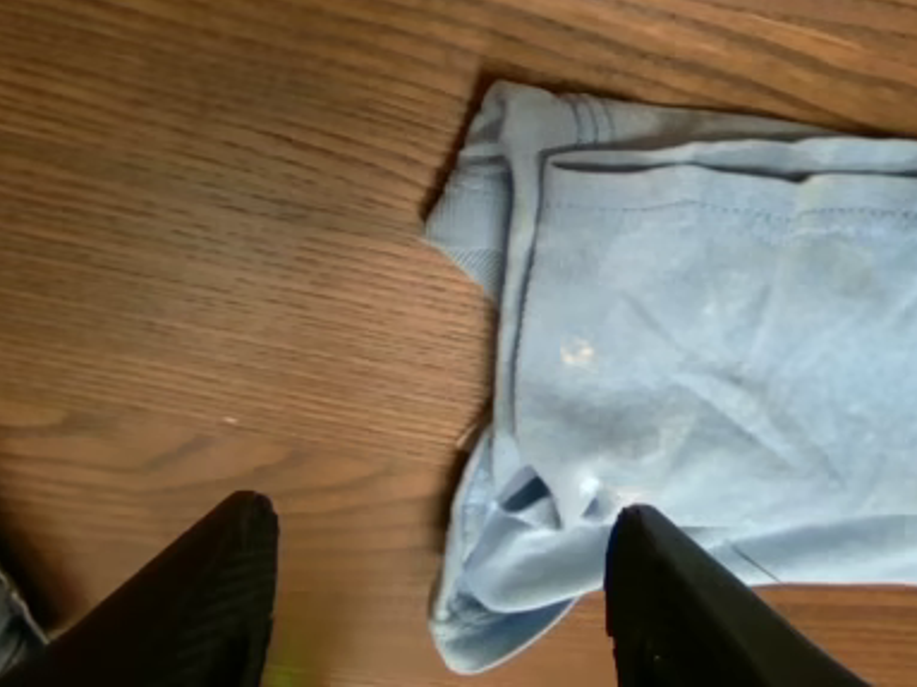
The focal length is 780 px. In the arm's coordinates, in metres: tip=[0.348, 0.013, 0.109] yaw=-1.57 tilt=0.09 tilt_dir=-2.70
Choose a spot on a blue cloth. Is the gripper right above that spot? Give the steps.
Blue cloth: pixel (853, 338)
Where the gripper would land: (427, 155)
Gap right in the picture ≈ 0.127 m
Gap up in the picture ≈ -0.060 m
Picture right, in the arm's axes = (cos(yaw), sin(yaw)) = (cos(-1.57), sin(-1.57)) = (0.001, -1.000)
Picture up, in the arm's axes = (-sin(yaw), cos(yaw)) = (1.000, 0.001)
Move = gap right · picture right + gap up · picture up = 0.127 · (0.001, -1.000) + (-0.060) · (1.000, 0.001) = (-0.060, -0.127) m
Target = tip + move = (0.348, 0.013) + (-0.060, -0.127) = (0.288, -0.114) m
Distance to move = √((-0.060)² + (-0.127)²) = 0.140 m
Lined up (within 0.02 m)? 0.140 ≥ 0.02, so no
